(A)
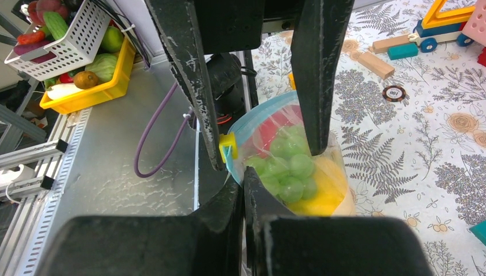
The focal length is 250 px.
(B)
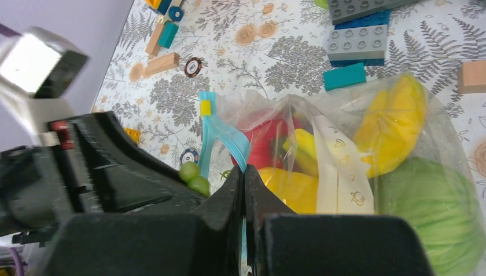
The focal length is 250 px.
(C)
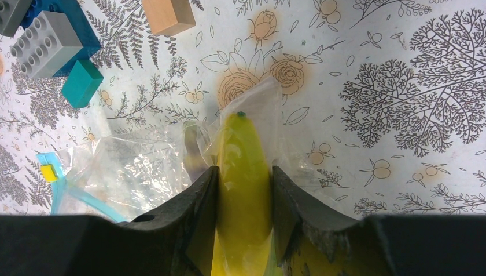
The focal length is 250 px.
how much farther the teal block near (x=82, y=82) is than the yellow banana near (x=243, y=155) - 12 centimetres.
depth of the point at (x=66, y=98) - 27 centimetres.
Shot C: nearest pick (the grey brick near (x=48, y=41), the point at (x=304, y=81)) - The point at (x=304, y=81).
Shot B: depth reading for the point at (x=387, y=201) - 21 centimetres.
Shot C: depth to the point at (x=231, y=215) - 13 centimetres.
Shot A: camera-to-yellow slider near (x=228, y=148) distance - 12 centimetres.
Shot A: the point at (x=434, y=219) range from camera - 35 centimetres.
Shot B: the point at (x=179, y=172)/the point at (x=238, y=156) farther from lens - The point at (x=179, y=172).
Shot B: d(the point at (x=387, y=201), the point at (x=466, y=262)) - 8 centimetres.
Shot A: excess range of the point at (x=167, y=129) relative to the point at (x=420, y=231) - 25 centimetres.
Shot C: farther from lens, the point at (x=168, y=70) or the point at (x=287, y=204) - The point at (x=168, y=70).
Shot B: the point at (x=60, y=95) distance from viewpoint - 20 centimetres.
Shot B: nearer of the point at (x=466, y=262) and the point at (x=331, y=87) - The point at (x=466, y=262).
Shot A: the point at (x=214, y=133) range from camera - 12 centimetres.
